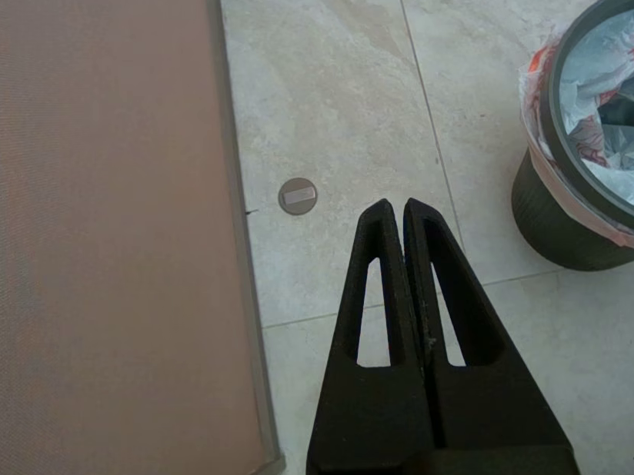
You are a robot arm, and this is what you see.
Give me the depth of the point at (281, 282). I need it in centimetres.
The point at (281, 282) sits about 72.8 centimetres away.
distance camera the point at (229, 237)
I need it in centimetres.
The camera is 67.5 centimetres from the point at (229, 237).
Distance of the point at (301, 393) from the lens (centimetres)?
About 68.4 centimetres.
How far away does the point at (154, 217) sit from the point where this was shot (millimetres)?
The camera is 496 millimetres from the point at (154, 217).
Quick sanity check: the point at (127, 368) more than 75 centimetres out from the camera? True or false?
false
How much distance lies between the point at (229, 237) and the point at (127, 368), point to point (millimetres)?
Approximately 270 millimetres.
